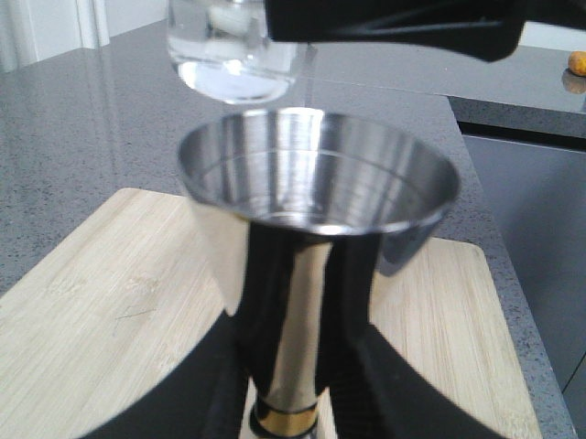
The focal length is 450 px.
closer to camera (the point at (122,190) vs the point at (531,422)): the point at (531,422)
closer to camera (the point at (67,394) vs the point at (44,68)): the point at (67,394)
closer to camera (the point at (583,16) vs the point at (422,172)): the point at (422,172)
viewer distance to the point at (211,309): 25.3 centimeters
